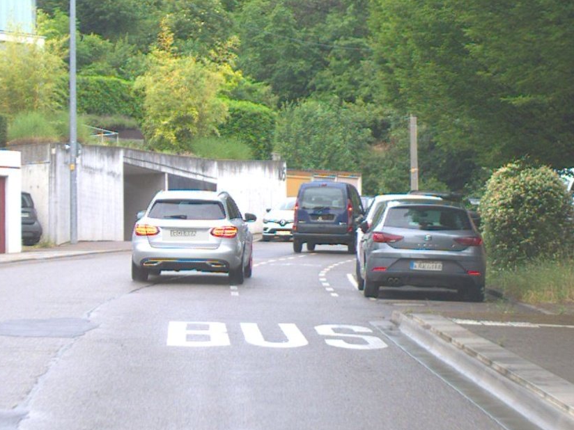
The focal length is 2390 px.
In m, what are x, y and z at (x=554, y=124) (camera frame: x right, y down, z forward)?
(3.87, -1.30, 34.92)

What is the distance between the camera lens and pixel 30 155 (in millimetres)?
61744

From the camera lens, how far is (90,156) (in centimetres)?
6650

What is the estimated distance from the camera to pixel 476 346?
21.7 metres

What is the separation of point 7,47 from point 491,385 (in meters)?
53.1

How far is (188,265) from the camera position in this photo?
123 ft

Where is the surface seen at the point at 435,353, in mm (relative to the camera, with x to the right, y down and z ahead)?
(1385, 1299, 22489)

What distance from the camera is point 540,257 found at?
39.0 m

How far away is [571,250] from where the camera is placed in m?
39.2

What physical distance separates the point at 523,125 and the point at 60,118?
3261 cm

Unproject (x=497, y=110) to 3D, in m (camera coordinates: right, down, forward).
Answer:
(3.03, -1.50, 34.63)

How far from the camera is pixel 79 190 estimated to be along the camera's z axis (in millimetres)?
65717

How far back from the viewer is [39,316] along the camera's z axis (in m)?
26.6

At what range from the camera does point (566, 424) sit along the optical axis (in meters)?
15.8
